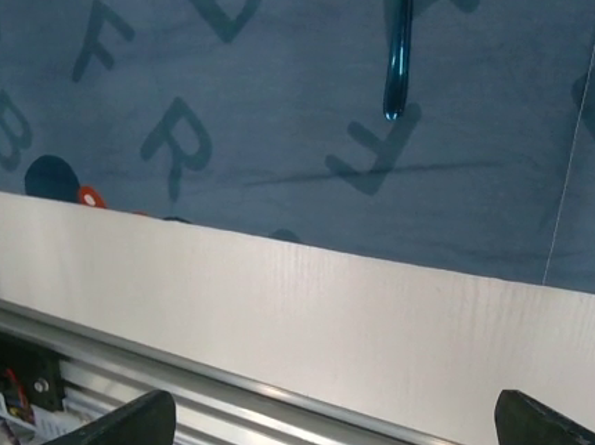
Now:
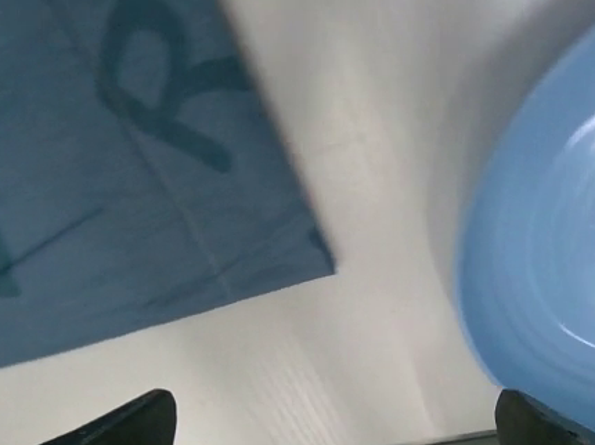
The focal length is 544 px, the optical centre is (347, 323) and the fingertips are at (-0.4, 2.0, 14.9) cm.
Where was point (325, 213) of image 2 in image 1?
out of view
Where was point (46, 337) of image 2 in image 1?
[360, 238]
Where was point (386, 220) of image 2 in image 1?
out of view
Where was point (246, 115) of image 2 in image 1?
out of view
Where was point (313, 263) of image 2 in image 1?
out of view
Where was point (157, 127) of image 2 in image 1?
out of view
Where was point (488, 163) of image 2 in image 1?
out of view
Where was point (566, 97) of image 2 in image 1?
out of view
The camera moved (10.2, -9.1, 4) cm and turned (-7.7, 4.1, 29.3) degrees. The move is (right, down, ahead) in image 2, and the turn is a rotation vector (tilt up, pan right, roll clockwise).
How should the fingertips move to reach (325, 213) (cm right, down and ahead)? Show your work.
In image 1: out of view, so can't triangulate
Estimated depth ≈ 21.6 cm
Right of the camera = (x − centre x) × depth ÷ focal length = (325 − 347) × 21.6 ÷ 544 = -0.9 cm
Down from the camera = (y − centre y) × depth ÷ focal length = (213 − 323) × 21.6 ÷ 544 = -4.4 cm
From the fingertips = (right, down, depth) − fingertips = (-0.9, -4.4, 21.6) − (-0.4, 2.0, 14.9) = (-0.5, -6.4, 6.7) cm
Would the fingertips close on that exact spot? no
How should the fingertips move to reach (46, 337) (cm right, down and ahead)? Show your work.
In image 1: (360, 238)
Lens distortion: small
Corrected for the turn = (360, 238) rotated by (7.7, -4.1, -29.3) degrees = (259, 178)
Parallax in x = 259 − 46 = 213 px
Pixels from centre = 259 − 347 = -88 px
Depth = (focal length × move right − pixels from centre × move ahead) ÷ parallax = (544 × 10.2 − (-88) × 4) ÷ 213 = (5548.8 − (-352)) ÷ 213 = 5900.8 ÷ 213 = 27.7 cm
Right of the camera ≈ -15.5 cm
Down from the camera ≈ 0.7 cm
From the fingertips = (right, down, depth) − fingertips = (-15.5, 0.7, 27.7) − (-0.4, 2.0, 14.9) = (-15.1, -1.3, 12.8) cm
Would the fingertips close on that exact spot? no
